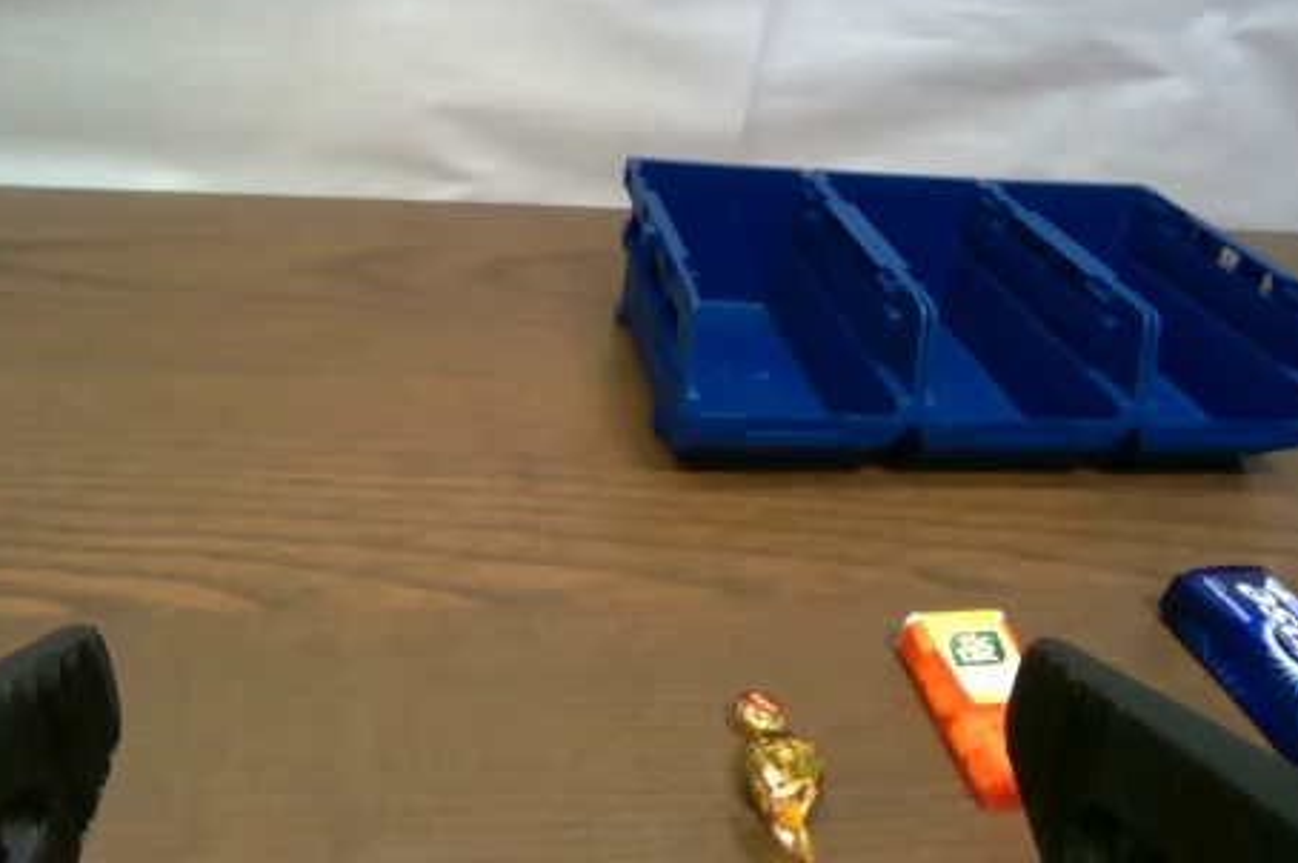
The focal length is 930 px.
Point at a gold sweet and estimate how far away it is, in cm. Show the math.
Position in the image: (776, 764)
Opposite edges: (744, 782), (821, 771)
Size in pixels = √((821 - 744)² + (782 - 771)²) = 78 px
Physical size ≈ 2.2 cm
Distance = focal length · physical size / size in pixels = 930 · 2.2 / 78 = 26.2 cm
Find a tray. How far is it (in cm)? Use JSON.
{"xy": [776, 378], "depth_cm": 45.7}
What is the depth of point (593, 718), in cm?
28.7
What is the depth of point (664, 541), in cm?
35.7
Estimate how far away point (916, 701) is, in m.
0.302
